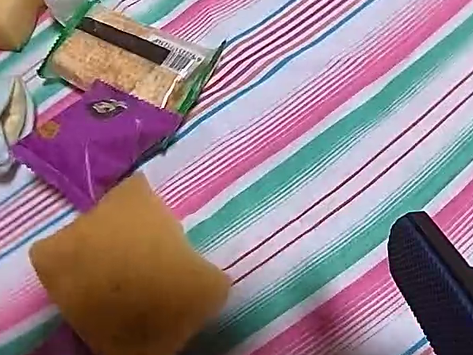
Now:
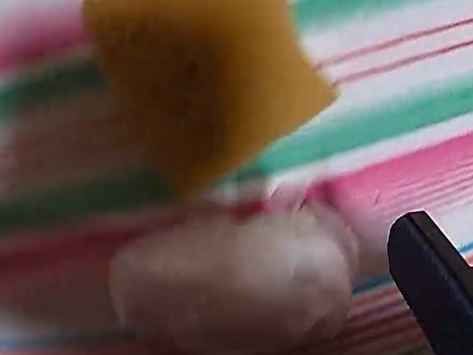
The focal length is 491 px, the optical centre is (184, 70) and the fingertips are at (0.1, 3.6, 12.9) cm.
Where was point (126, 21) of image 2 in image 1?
[62, 256]
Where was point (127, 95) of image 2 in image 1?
[74, 319]
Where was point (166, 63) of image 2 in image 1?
[98, 287]
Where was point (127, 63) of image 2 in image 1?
[69, 291]
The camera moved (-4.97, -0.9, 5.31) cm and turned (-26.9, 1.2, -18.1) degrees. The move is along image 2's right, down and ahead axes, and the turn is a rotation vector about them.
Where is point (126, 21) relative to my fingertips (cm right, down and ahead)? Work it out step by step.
In image 1: (62, 256)
Lens distortion: too large to triangulate
Estimated depth ≈ 14.9 cm
Right of the camera = (x − centre x) × depth ÷ focal length = (126 − 184) × 14.9 ÷ 491 = -1.8 cm
Down from the camera = (y − centre y) × depth ÷ focal length = (21 − 70) × 14.9 ÷ 491 = -1.5 cm
Offset = (right, down, depth) − fingertips = (-1.8, -1.5, 14.9) − (0.1, 3.6, 12.9) = (-1.9, -5.1, 2.0) cm
If I closed now, would that point be between the fingertips? no
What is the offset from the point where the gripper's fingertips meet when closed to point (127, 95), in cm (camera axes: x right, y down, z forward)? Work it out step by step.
In image 1: (74, 319)
Lens distortion: too large to triangulate
Estimated depth ≈ 15.1 cm
Right of the camera = (x − centre x) × depth ÷ focal length = (127 − 184) × 15.1 ÷ 491 = -1.8 cm
Down from the camera = (y − centre y) × depth ÷ focal length = (95 − 70) × 15.1 ÷ 491 = 0.8 cm
Offset = (right, down, depth) − fingertips = (-1.8, 0.8, 15.1) − (0.1, 3.6, 12.9) = (-1.9, -2.8, 2.2) cm
If I closed now, would that point be between the fingertips? no
